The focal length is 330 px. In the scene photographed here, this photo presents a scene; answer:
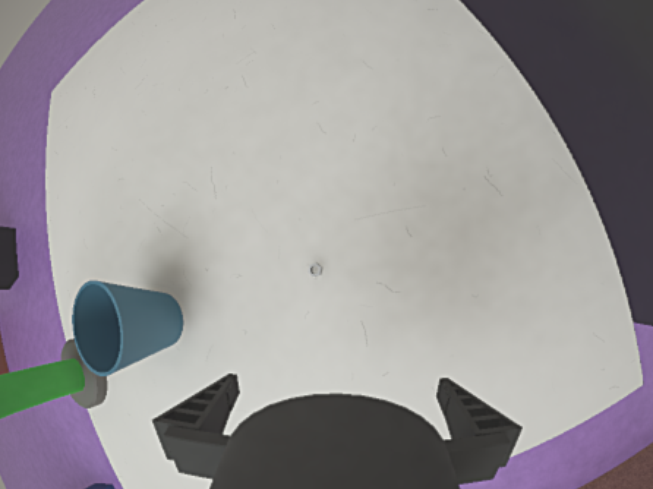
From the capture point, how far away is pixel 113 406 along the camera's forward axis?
0.297 meters

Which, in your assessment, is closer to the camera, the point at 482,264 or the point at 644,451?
the point at 482,264

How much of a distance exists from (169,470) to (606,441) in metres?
1.151

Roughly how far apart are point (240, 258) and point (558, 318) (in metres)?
0.261

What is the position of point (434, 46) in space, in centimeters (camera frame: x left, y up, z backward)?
(-9.4, 18.2, -24.7)

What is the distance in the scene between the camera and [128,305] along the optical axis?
20.9 cm

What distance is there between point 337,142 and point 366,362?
0.175 meters

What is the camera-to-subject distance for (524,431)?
0.191 metres

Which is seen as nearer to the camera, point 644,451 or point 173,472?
point 173,472

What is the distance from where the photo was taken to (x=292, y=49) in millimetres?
282

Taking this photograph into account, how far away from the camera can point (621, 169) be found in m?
0.252

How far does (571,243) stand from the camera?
7.90 inches

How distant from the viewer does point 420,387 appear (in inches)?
8.62

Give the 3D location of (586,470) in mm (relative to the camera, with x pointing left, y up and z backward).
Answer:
(-819, -681, -598)

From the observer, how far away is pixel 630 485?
1.472ft

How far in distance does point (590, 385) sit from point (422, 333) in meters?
0.155
